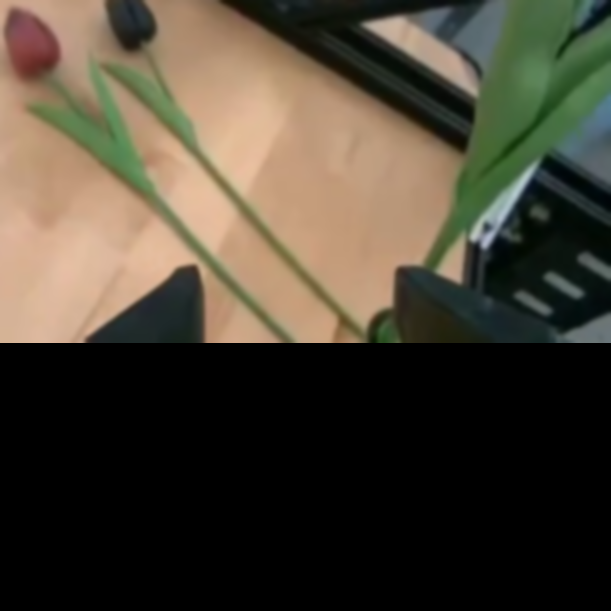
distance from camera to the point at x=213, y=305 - 35.3 centimetres
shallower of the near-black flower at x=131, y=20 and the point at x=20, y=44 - the point at x=20, y=44
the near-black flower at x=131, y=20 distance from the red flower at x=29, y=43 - 9.2 centimetres
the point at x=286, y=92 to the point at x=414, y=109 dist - 14.1 centimetres
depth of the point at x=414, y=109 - 59.4 centimetres
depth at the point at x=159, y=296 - 8.7 centimetres
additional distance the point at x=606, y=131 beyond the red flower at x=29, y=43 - 222.0 centimetres
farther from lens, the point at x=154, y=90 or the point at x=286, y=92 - the point at x=286, y=92
